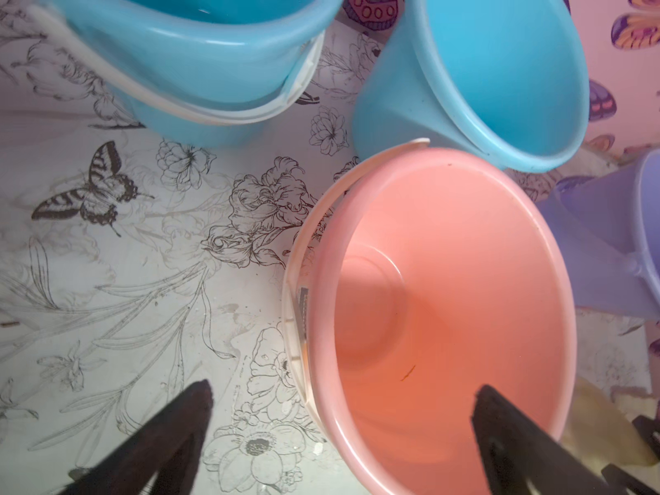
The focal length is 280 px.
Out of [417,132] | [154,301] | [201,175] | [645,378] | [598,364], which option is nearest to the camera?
[417,132]

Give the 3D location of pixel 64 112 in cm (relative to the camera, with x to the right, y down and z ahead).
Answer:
(-25.3, -12.1, 27.4)

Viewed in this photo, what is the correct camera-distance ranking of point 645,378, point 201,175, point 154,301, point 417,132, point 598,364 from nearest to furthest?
point 417,132 → point 154,301 → point 201,175 → point 598,364 → point 645,378

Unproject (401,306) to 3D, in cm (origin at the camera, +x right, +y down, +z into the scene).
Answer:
(8.5, 6.5, 32.4)

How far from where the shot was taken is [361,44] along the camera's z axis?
406mm

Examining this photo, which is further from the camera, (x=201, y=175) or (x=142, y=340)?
(x=201, y=175)

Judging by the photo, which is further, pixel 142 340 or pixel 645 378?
pixel 645 378

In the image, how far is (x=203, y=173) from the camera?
309 mm

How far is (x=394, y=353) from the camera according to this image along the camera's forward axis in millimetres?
307

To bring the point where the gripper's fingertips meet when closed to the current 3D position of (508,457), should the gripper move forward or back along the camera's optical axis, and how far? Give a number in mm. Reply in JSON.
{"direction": "back", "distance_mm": 19}

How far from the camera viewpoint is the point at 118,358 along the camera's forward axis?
0.863 feet

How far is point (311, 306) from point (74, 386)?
9.71 inches

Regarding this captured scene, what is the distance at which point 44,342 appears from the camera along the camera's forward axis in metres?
0.248

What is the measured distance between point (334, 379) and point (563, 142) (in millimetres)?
285

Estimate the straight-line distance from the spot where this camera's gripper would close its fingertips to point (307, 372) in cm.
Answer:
6.4

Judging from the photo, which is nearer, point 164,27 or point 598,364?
point 164,27

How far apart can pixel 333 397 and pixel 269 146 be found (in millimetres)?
280

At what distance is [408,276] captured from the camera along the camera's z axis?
0.316 m

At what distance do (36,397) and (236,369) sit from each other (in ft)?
0.507

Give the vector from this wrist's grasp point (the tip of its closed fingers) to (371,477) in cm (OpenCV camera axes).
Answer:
(1.7, 6.2, 4.8)

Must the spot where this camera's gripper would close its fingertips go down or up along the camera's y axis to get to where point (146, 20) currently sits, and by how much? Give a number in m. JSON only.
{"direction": "up", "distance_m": 0.146}

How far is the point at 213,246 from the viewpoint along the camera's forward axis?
302 mm

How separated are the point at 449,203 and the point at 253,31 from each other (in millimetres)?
182

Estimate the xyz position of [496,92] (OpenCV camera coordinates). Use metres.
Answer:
(0.202, -0.175, 0.322)

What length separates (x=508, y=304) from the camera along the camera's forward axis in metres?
0.239

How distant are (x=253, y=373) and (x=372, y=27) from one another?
484 millimetres

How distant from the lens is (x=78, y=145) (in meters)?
0.275
